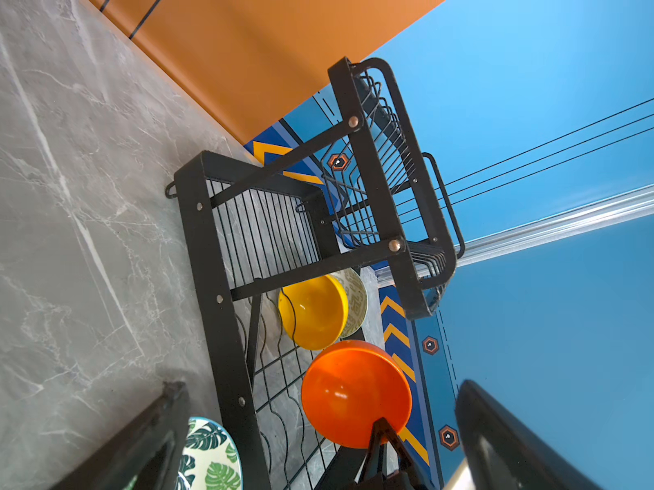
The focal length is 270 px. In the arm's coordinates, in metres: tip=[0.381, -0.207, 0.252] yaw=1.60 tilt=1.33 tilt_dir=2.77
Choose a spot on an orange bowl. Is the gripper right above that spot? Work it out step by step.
Orange bowl: pixel (355, 385)
Where the gripper would land: (47, 428)
Error right in the image ≈ 0.202 m
Error up in the image ≈ 0.044 m
Image right, in the arm's axes = (cos(yaw), sin(yaw)) = (cos(1.60), sin(1.60)) = (-0.029, 1.000)
Image up, in the arm's axes = (-sin(yaw), cos(yaw)) = (-1.000, -0.029)
Move = error right × image right + error up × image up = 0.202 × (-0.029, 1.000) + 0.044 × (-1.000, -0.029) = (-0.050, 0.201) m
Goal = tip + move = (0.381, -0.207) + (-0.050, 0.201) = (0.331, -0.006) m
Length of the move = √((-0.050)² + 0.201²) = 0.207 m
Lined up (within 0.02 m)? 0.207 ≥ 0.02, so no
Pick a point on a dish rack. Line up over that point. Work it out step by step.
Dish rack: pixel (274, 230)
Where the gripper would land: (47, 428)
Error right in the image ≈ 0.173 m
Error up in the image ≈ 0.281 m
Image right, in the arm's axes = (cos(yaw), sin(yaw)) = (cos(1.60), sin(1.60)) = (-0.029, 1.000)
Image up, in the arm's axes = (-sin(yaw), cos(yaw)) = (-1.000, -0.029)
Move = error right × image right + error up × image up = 0.173 × (-0.029, 1.000) + 0.281 × (-1.000, -0.029) = (-0.286, 0.165) m
Goal = tip + move = (0.381, -0.207) + (-0.286, 0.165) = (0.095, -0.042) m
Length of the move = √((-0.286)² + 0.165²) = 0.330 m
Lined up before the move (within 0.02 m)? 0.330 ≥ 0.02, so no
